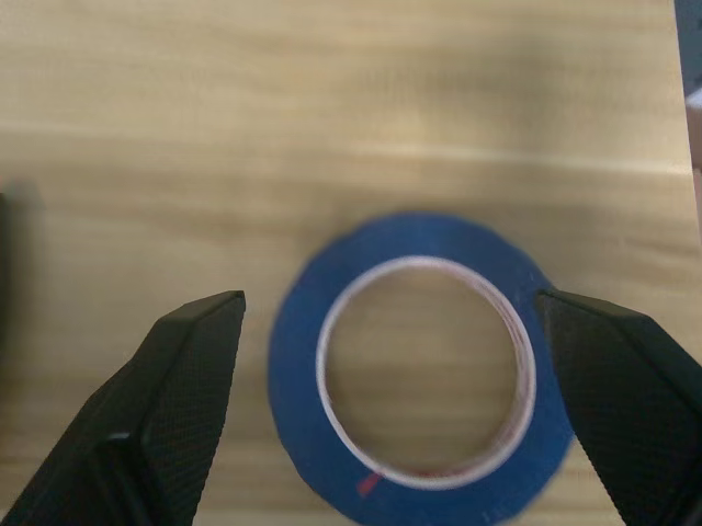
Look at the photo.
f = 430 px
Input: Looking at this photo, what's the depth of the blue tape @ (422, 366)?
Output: I'd estimate 14.7 cm.
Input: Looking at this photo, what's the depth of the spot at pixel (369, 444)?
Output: I'd estimate 14.0 cm.
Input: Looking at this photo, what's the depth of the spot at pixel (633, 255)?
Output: I'd estimate 16.2 cm.
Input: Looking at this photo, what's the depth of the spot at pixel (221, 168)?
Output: I'd estimate 15.8 cm.
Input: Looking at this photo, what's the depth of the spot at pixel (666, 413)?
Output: I'd estimate 6.3 cm.
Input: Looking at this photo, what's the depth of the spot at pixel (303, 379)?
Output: I'd estimate 13.7 cm.
